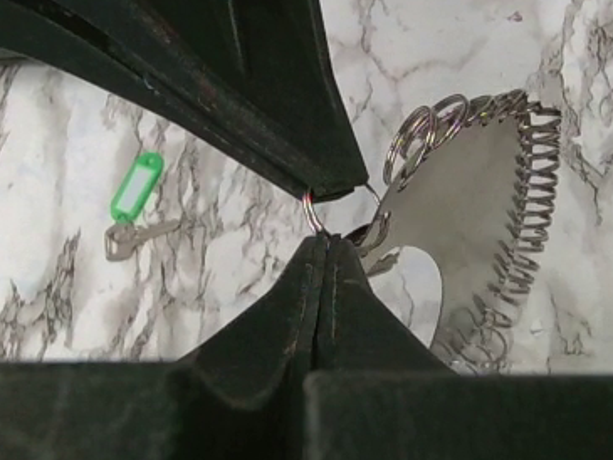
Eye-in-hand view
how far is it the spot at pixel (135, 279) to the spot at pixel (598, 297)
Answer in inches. 10.3
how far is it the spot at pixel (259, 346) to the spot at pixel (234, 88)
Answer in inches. 2.8
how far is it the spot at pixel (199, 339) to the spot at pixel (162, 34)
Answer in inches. 10.3
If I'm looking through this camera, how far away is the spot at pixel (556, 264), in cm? 30.3
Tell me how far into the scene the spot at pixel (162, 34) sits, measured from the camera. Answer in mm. 135
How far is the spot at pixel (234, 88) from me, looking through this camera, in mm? 142
